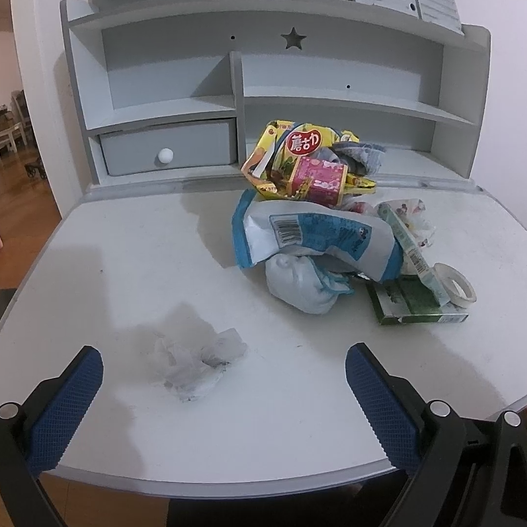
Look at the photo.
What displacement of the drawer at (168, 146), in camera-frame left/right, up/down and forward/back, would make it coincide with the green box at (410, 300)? 24.7 cm right; 21.7 cm down; 22.5 cm back
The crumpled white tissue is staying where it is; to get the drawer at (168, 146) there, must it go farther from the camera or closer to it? closer
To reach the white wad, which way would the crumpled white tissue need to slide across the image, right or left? right
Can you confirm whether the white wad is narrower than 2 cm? no
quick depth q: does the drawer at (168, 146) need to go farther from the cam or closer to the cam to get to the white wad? closer
